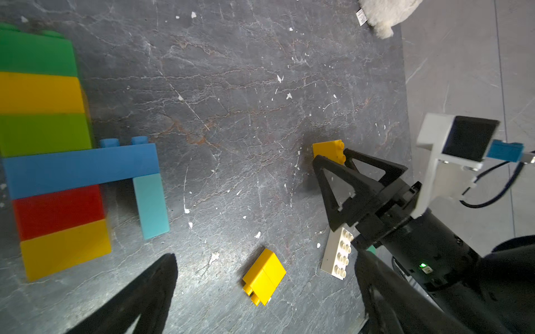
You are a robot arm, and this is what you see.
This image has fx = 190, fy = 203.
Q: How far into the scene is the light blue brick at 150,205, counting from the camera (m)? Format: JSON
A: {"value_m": 0.121}
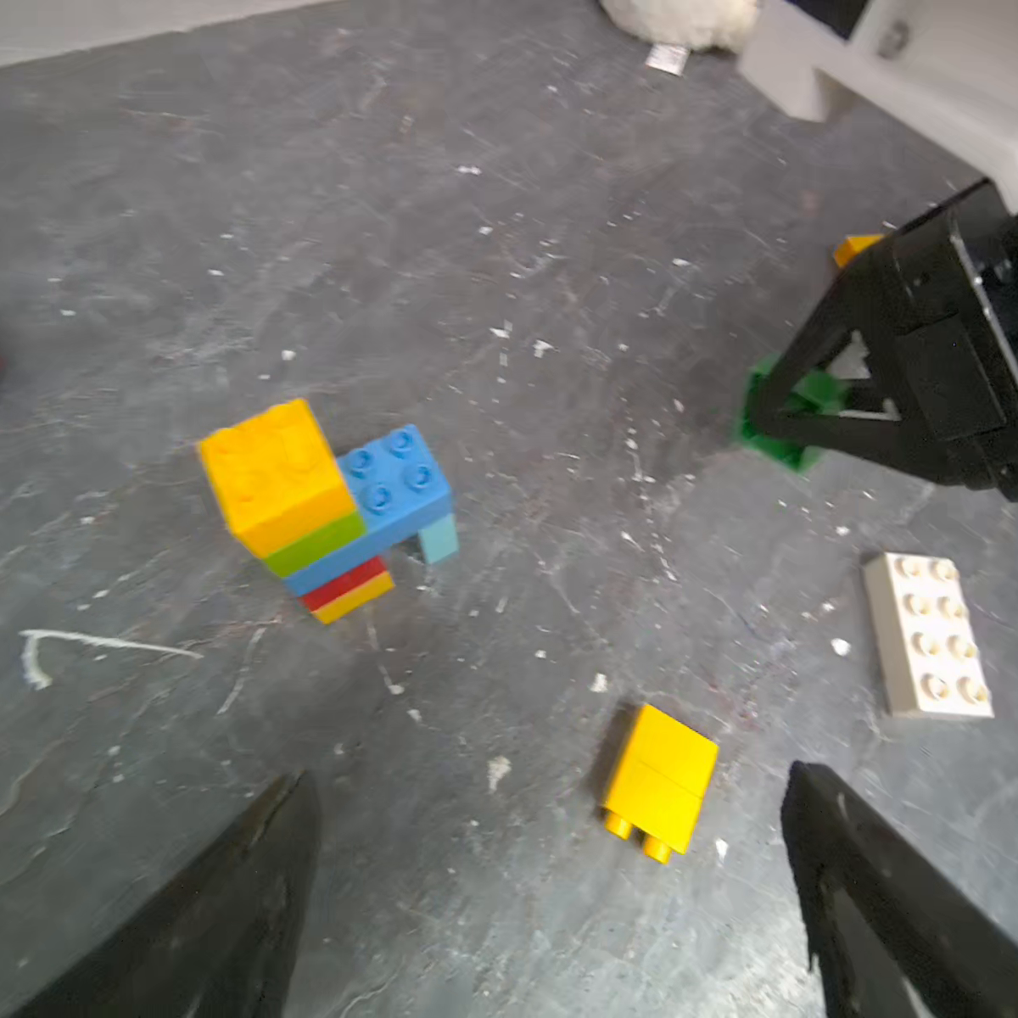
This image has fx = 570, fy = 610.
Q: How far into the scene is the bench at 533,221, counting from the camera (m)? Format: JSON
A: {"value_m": 0.356}
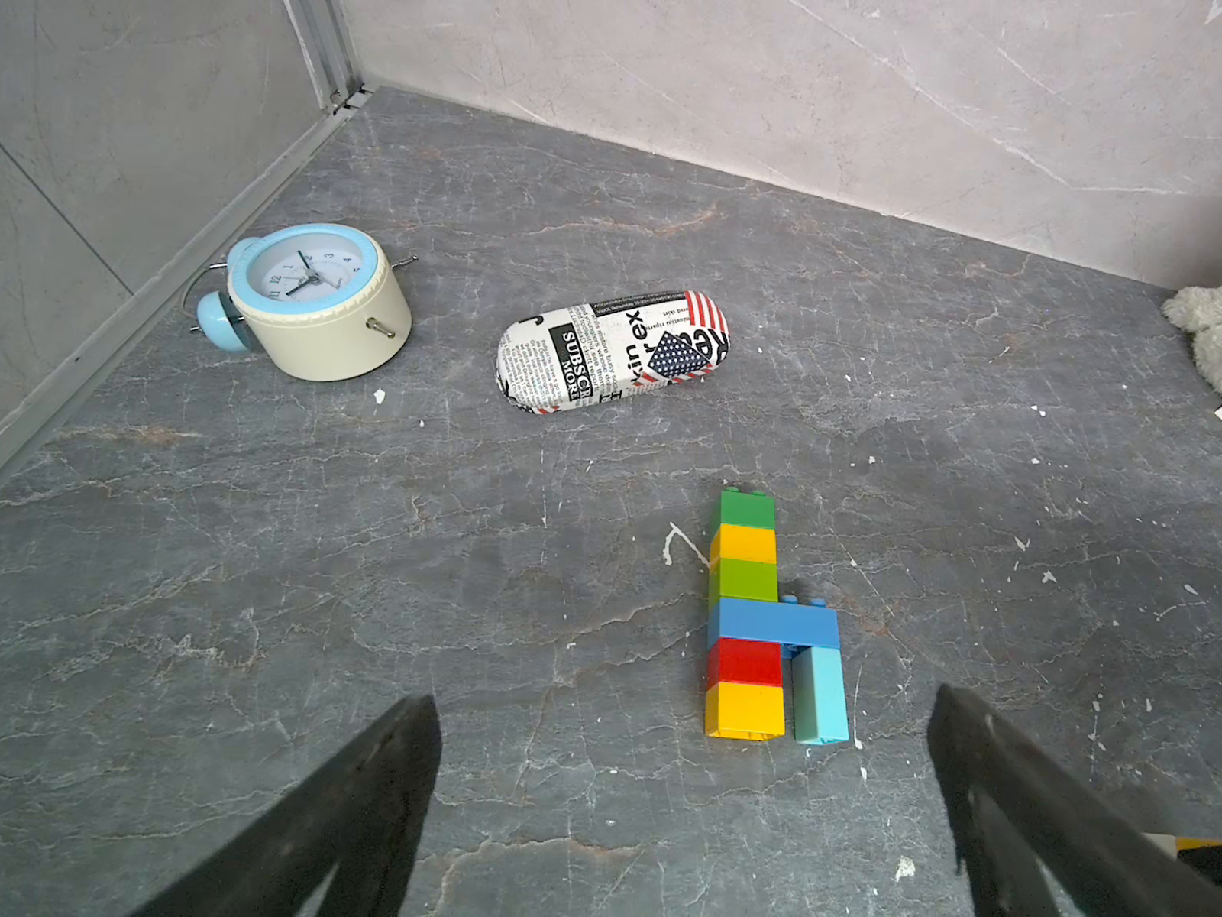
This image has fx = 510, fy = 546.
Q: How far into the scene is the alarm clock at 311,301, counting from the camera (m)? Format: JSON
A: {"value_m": 0.286}
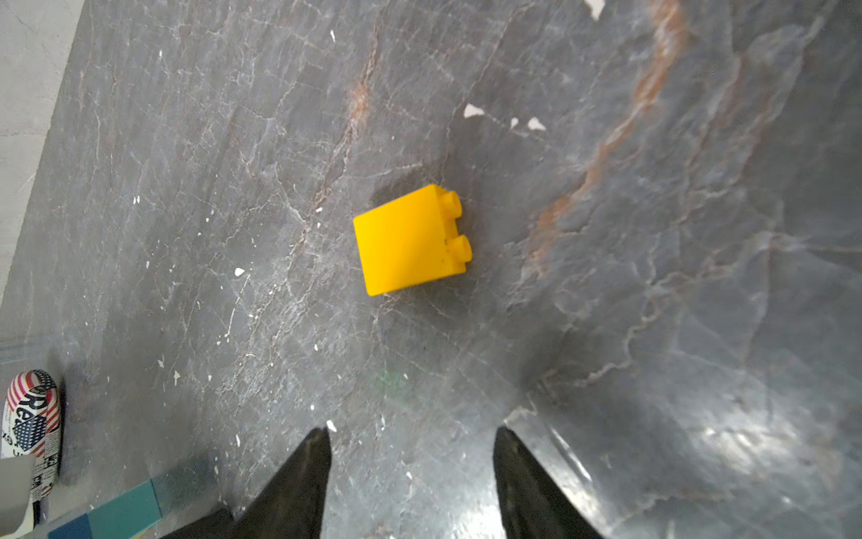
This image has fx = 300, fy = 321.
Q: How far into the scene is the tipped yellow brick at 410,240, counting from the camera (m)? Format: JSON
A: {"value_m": 0.115}
